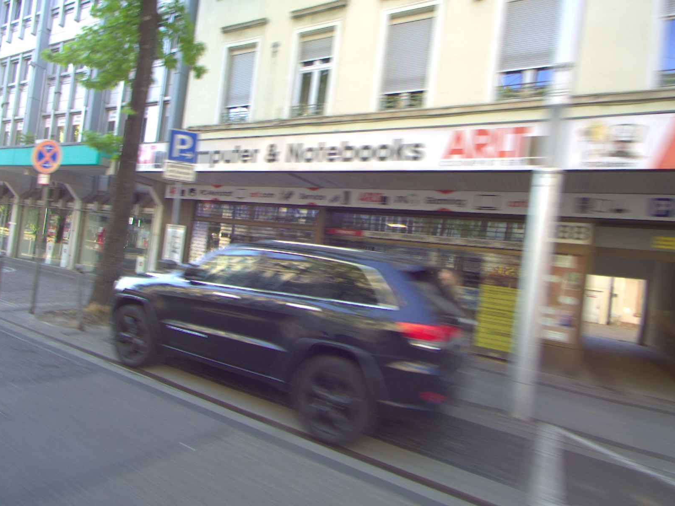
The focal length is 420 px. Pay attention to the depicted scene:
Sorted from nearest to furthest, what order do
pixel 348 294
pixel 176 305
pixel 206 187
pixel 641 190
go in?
pixel 348 294
pixel 176 305
pixel 641 190
pixel 206 187

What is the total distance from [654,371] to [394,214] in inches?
275

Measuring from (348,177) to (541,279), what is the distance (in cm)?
452

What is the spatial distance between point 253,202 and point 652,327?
1490cm

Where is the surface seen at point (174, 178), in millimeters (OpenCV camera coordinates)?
(-3158, -1382, 7904)

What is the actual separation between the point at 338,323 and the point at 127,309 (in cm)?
299

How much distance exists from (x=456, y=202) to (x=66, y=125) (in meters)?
16.5

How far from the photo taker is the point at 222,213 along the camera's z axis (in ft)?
39.0

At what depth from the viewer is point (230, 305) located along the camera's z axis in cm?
434

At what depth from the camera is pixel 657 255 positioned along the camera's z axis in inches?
296

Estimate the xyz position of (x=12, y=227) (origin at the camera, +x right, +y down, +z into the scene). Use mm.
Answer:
(-14173, -1077, 17395)

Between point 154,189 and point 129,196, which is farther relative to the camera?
point 154,189

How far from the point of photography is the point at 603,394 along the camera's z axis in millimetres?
6852

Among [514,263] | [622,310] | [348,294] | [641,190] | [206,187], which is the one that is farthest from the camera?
[622,310]

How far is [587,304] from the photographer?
7.62m

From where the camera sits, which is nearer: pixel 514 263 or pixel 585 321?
pixel 585 321

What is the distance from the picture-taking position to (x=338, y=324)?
12.4 ft

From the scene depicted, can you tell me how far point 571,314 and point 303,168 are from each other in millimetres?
5690

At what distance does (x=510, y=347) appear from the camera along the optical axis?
8.69 meters

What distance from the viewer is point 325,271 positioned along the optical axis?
4049 mm

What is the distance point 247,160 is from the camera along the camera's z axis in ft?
30.1

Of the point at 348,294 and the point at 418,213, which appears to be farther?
the point at 418,213

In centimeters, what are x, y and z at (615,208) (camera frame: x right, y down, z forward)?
(482, -74, 757)
